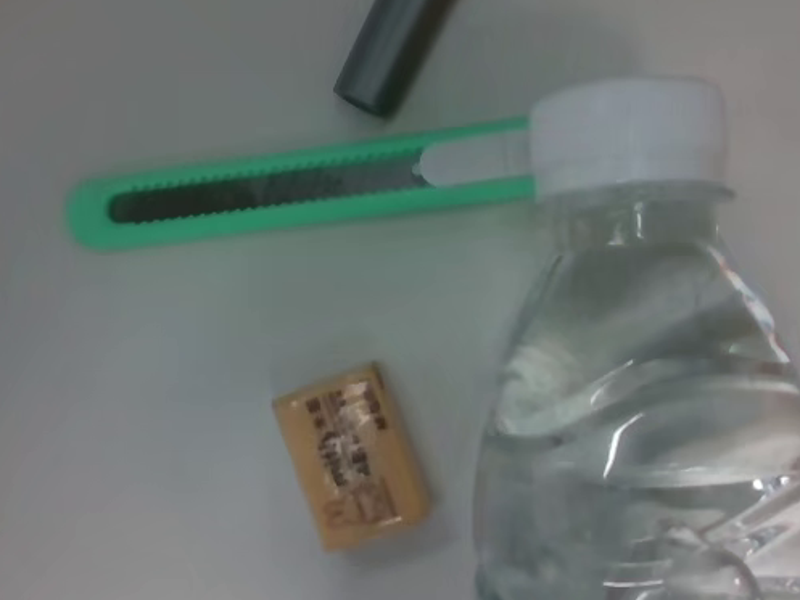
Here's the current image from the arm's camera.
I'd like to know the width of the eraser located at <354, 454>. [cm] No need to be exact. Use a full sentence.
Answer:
For the eraser located at <354, 454>, the width is 2 cm.
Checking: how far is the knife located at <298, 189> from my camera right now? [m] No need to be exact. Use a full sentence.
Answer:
Seen from the camera, the knife located at <298, 189> lies at a depth of 0.20 m.
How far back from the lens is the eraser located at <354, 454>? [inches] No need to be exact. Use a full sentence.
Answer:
Relative to the camera, the eraser located at <354, 454> sits at a depth of 7 in.
